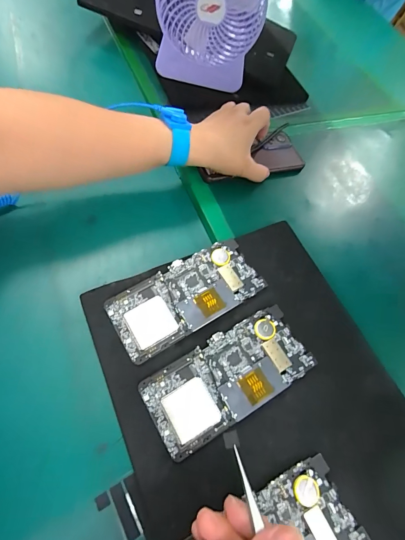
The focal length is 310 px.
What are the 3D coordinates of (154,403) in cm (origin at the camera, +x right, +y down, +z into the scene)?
(-4.3, 11.9, 27.2)

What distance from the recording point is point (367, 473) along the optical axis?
0.259 metres

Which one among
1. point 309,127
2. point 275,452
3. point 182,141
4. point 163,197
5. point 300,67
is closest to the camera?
point 275,452

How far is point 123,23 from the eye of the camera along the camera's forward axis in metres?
0.495

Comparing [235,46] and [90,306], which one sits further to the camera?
[235,46]

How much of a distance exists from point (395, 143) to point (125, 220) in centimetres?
50.1

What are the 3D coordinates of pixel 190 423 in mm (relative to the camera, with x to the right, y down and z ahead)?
(-13, 158, 314)

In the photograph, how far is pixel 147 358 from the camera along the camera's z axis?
0.944ft

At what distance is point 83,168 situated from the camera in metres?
0.302

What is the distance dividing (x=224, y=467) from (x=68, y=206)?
1.064 feet

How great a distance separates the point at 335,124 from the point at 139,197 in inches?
13.83

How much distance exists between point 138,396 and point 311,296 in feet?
0.659

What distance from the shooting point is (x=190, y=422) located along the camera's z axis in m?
0.314

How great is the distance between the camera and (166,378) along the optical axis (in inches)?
11.06

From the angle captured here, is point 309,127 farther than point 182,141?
Yes

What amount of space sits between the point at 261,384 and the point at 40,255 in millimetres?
283

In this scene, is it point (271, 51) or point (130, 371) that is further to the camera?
point (271, 51)

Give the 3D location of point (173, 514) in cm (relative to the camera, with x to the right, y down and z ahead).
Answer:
(-2.3, 19.3, 24.2)

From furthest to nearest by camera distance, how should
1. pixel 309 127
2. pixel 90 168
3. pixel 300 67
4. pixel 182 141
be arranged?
pixel 300 67 > pixel 309 127 > pixel 182 141 > pixel 90 168

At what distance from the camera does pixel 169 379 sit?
28.1cm

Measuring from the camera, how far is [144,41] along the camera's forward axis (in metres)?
0.508

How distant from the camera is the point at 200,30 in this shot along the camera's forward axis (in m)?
0.425

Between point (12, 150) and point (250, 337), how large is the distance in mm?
276
